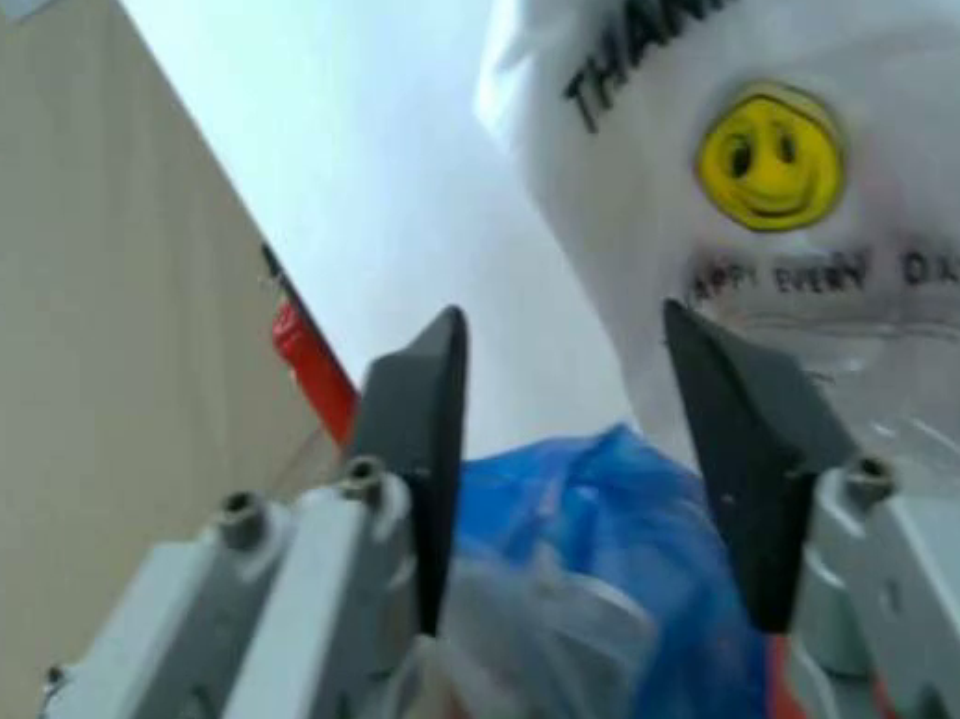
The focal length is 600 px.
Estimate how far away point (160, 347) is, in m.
1.967
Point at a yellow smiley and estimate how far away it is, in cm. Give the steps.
Position in the image: (771, 156)
Edges: (722, 117), (832, 208)
Size in the image = sqrt((832 - 722)^2 + (208 - 117)^2) = 143 px
True size ≈ 7.5 cm
Depth = focal length * true size / size in the image = 600 * 7.5 / 143 = 31.5 cm
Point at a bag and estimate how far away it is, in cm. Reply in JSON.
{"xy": [803, 117], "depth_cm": 29.0}
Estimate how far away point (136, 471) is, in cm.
192.4
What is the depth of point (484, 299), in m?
0.631
